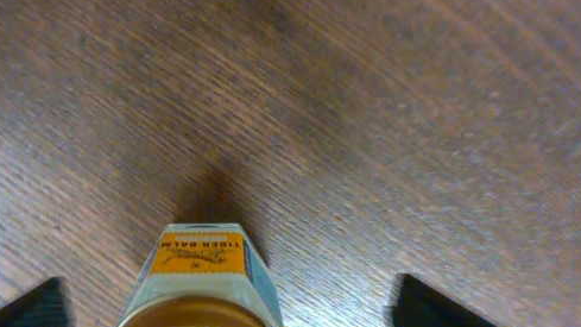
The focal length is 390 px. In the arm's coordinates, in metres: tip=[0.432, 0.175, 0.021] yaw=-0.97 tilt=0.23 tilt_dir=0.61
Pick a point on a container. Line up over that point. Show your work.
Container: pixel (200, 325)
Going straight down, the gripper lands at: (230, 296)
Offset right in the picture ≈ -0.006 m
Offset up in the picture ≈ 0.005 m (measured in the arm's xy plane; from this camera angle, the point appears below the landing spot)
Picture right, in the arm's axes = (cos(yaw), sin(yaw)) = (cos(-0.97), sin(-0.97)) = (0.565, -0.825)
Picture up, in the arm's axes = (-sin(yaw), cos(yaw)) = (0.825, 0.565)
Move = offset right · picture right + offset up · picture up = -0.006 · (0.565, -0.825) + 0.005 · (0.825, 0.565) = (0.001, 0.008) m
Target = tip + move = (0.432, 0.175) + (0.001, 0.008) = (0.433, 0.183) m
Distance to move = √(0.001² + 0.008²) = 0.008 m
Already lined up (within 0.02 m)? 0.008 < 0.02, so yes
